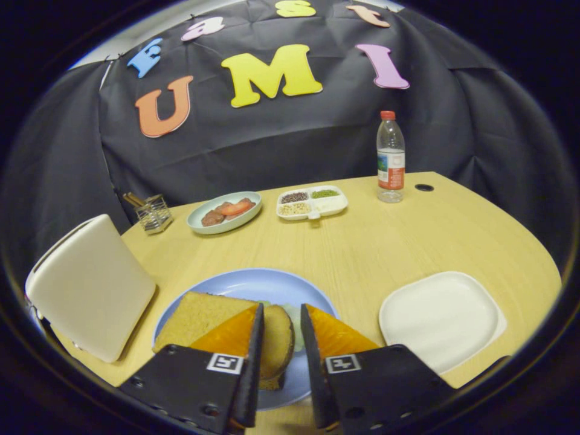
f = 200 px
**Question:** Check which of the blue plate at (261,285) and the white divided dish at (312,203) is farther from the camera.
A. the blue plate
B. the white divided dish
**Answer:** B

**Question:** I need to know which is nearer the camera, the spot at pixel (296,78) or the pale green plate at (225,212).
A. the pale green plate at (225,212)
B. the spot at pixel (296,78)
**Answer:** A

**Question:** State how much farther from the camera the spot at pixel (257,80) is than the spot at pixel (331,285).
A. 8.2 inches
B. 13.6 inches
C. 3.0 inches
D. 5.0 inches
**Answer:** B

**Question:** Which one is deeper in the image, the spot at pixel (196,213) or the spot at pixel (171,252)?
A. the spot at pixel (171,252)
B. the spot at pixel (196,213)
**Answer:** B

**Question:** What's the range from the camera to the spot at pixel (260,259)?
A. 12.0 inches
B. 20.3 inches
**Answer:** A

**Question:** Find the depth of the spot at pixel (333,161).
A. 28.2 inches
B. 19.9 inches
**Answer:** A

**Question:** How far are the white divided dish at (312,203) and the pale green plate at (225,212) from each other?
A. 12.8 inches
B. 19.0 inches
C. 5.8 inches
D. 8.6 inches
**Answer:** D

